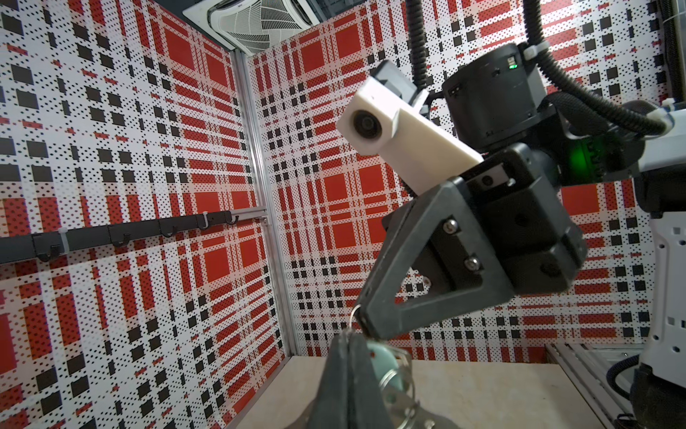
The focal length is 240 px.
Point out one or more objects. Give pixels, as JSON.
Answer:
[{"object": "keys", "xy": [386, 366]}]

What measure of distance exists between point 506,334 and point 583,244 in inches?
25.97

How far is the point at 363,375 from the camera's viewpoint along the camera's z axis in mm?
71

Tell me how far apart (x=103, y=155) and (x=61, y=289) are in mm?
211

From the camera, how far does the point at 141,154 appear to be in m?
0.487

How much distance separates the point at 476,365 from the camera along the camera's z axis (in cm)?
58.5

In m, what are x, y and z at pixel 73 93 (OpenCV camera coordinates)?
(-0.454, -0.182, 0.399)

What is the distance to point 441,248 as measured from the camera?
13.6 centimetres

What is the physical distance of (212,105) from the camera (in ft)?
2.225

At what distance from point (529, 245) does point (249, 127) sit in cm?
83.5

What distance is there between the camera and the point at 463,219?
0.419ft

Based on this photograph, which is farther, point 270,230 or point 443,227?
point 270,230

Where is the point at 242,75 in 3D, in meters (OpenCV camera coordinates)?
(-0.341, -0.412, 0.781)

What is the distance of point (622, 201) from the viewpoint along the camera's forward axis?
21.17 inches

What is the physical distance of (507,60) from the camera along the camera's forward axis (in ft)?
0.549

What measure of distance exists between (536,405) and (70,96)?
0.966m

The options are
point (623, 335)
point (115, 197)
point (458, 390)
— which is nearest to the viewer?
point (115, 197)

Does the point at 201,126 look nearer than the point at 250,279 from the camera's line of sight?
Yes
